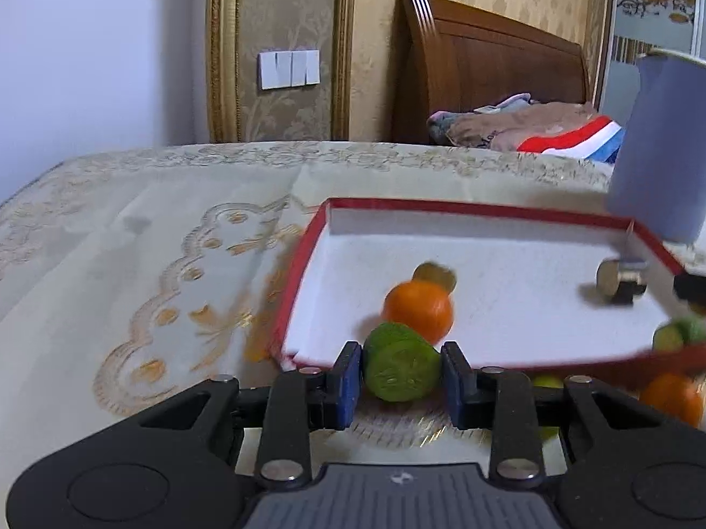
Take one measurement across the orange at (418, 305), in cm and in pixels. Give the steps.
Real size: about 4.2 cm
Edges: (390, 291), (452, 323)
Size in pixels = sqrt((452 - 390)^2 + (323 - 291)^2) = 70 px
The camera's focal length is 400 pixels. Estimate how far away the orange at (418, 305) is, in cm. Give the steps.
Distance = focal length * real size / size in pixels = 400 * 4.2 / 70 = 24.0 cm
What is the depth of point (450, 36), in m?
1.214
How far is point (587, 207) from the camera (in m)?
0.479
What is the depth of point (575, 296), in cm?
30.4
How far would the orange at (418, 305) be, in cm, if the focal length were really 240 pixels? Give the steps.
Distance = focal length * real size / size in pixels = 240 * 4.2 / 70 = 14.4 cm
